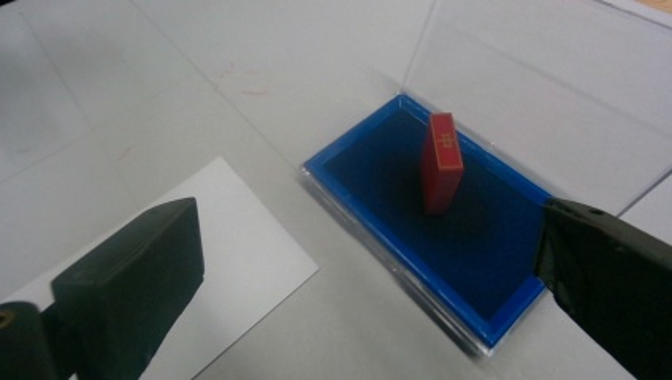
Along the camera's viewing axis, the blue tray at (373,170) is 0.198m out.
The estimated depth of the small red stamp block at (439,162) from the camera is 0.146m.
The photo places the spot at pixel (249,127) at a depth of 0.245m.
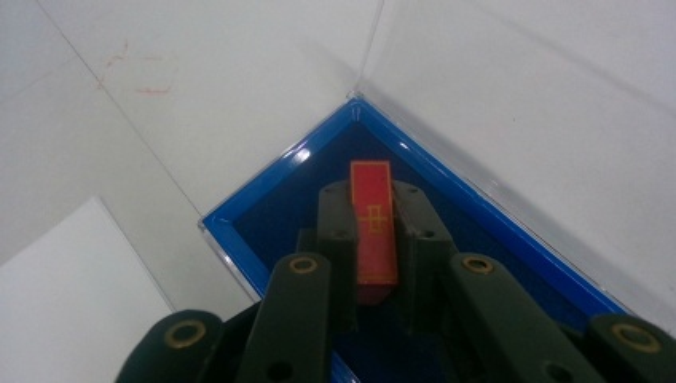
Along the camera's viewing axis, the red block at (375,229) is 0.090m out.
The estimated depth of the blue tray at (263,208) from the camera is 0.133m.
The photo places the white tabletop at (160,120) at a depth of 0.175m.
